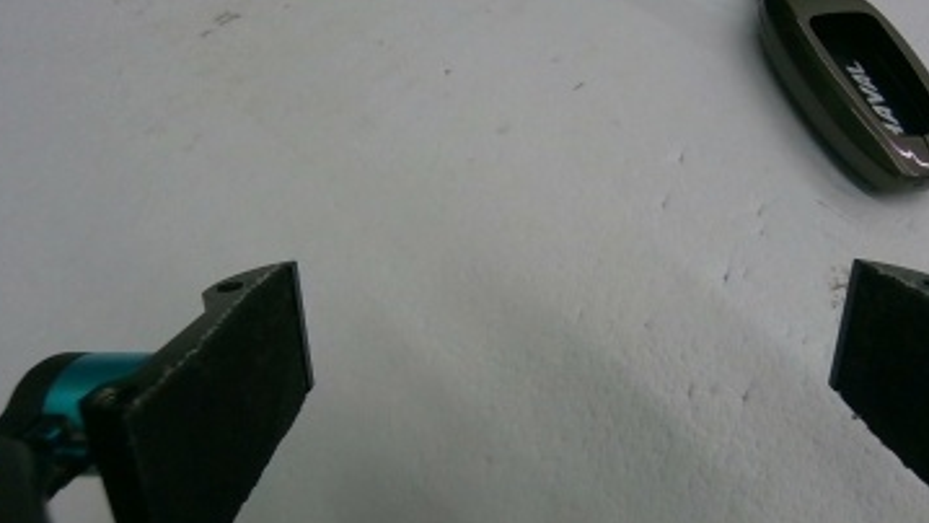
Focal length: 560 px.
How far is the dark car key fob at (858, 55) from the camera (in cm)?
18.5
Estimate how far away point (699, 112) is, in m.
0.185
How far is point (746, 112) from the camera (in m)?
0.185
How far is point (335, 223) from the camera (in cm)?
15.6
